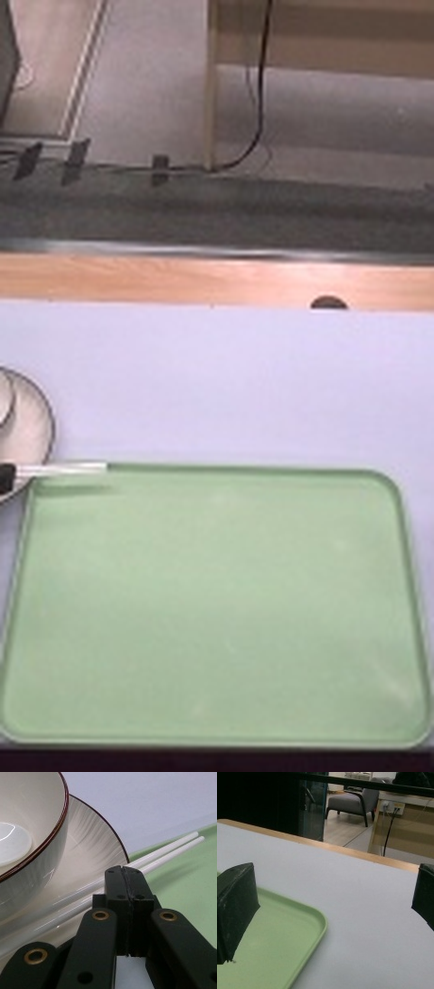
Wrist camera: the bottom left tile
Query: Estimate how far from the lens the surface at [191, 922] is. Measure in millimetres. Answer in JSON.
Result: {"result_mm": 154}
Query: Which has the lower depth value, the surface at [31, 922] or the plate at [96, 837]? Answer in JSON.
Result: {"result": "surface at [31, 922]"}
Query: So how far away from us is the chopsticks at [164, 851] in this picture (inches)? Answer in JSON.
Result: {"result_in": 7.1}
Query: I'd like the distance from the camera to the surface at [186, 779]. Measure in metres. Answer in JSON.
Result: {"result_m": 0.271}
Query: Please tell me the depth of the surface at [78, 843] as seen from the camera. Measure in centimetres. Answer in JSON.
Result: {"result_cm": 16.4}
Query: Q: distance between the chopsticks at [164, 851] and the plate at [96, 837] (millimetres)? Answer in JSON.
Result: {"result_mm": 63}
